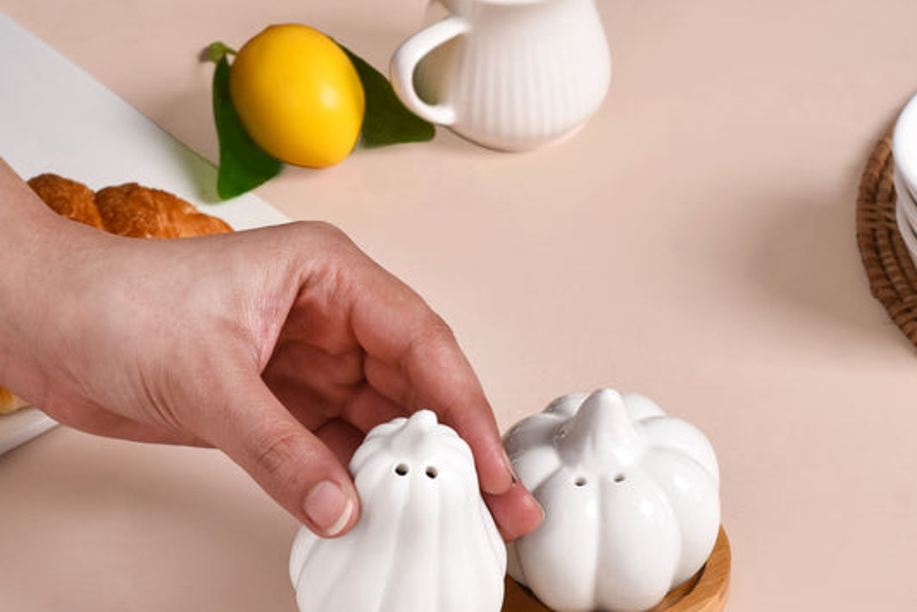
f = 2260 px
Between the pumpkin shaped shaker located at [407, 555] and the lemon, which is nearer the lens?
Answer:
pumpkin shaped shaker
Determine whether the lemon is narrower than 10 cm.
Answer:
yes
